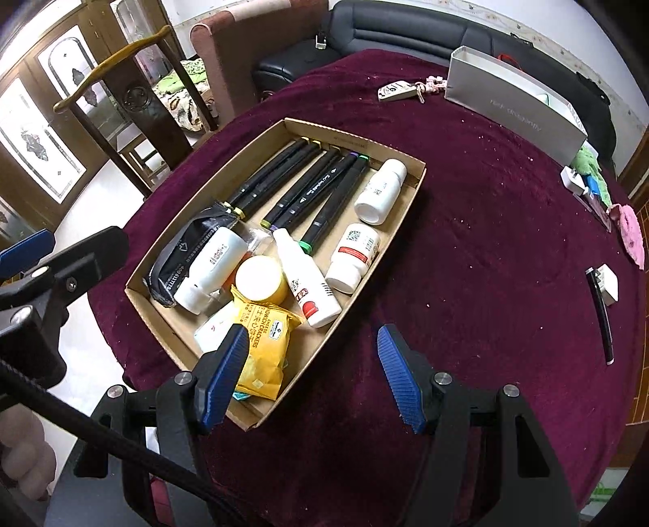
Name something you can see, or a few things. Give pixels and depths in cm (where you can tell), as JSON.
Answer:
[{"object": "small white block", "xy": [609, 284]}, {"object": "jar", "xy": [260, 280], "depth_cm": 20.2}, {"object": "white spray bottle", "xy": [304, 280], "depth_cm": 20.5}, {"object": "black pen", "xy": [600, 320]}, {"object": "grey box", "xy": [511, 110]}, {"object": "cracker packet", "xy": [264, 345], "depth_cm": 17.7}]

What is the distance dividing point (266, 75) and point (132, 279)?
1.376 meters

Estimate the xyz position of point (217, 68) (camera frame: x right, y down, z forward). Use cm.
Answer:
(-51.8, -107.0, 94.2)

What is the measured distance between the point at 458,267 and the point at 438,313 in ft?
0.182

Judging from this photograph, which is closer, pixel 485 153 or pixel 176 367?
pixel 176 367

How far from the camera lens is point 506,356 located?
0.597 feet

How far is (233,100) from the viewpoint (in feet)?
3.828

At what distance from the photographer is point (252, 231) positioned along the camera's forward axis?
253 millimetres

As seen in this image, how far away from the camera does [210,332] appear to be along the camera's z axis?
20.2cm

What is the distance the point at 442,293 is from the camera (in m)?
0.218

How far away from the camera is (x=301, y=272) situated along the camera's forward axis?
210mm

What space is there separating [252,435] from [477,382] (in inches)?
8.19

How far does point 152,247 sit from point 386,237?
0.818 feet

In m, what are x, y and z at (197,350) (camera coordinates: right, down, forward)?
(-0.115, 0.080, 0.218)

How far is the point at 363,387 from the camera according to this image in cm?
19.3

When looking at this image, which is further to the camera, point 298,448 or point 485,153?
point 485,153

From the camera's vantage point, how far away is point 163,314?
0.779ft

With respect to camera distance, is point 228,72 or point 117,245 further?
point 228,72
